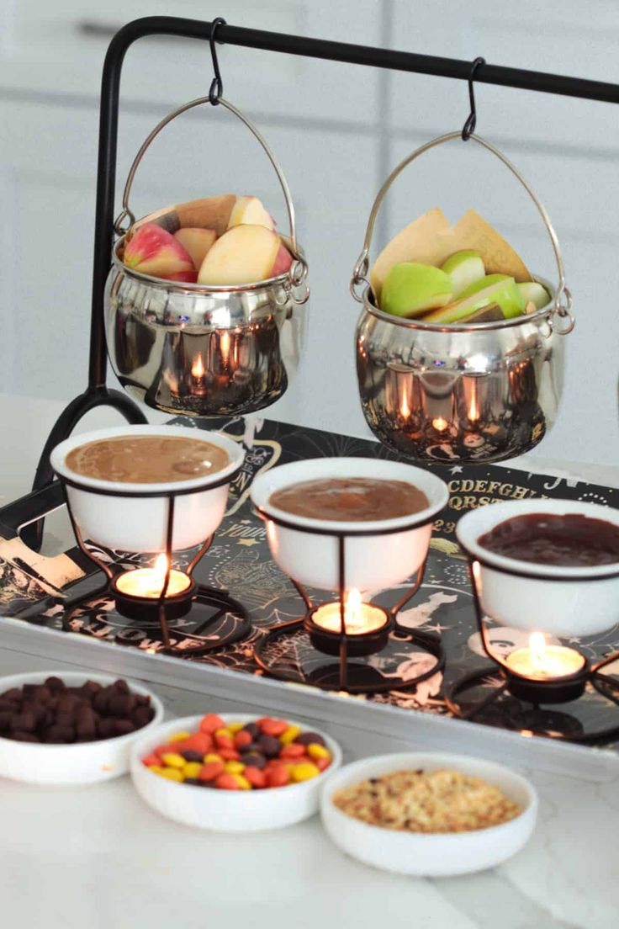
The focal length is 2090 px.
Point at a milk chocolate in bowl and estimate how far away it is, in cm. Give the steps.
Location: (146, 459)
Endpoints: (65, 459), (229, 459)
Size in the image = 229 - 65 = 164 px
Real size ≈ 8.8 cm
Depth = focal length × real size / size in the image = 2090 × 8.8 / 164 = 112.1 cm
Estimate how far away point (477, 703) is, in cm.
102.6
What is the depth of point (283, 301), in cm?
116.8
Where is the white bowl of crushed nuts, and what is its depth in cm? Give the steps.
Location: (428, 812)
Endpoints: (320, 809), (536, 815)
Size in the image = √((536 - 320)² + (815 - 809)²) = 216 px
Real size ≈ 9.6 cm
Depth = focal length × real size / size in the image = 2090 × 9.6 / 216 = 92.9 cm
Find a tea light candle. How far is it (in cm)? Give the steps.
Location: (544, 660)
Endpoints: (505, 659), (584, 661)
Size in the image = √((584 - 505)² + (661 - 659)²) = 79 px
Real size ≈ 3.9 cm
Depth = focal length × real size / size in the image = 2090 × 3.9 / 79 = 103.2 cm
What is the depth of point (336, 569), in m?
1.037
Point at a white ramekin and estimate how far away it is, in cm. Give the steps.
Location: (424, 842)
Endpoints: (322, 819), (534, 822)
Size in the image = √((534 - 322)² + (822 - 819)²) = 212 px
Real size ≈ 9.3 cm
Depth = focal length × real size / size in the image = 2090 × 9.3 / 212 = 91.7 cm
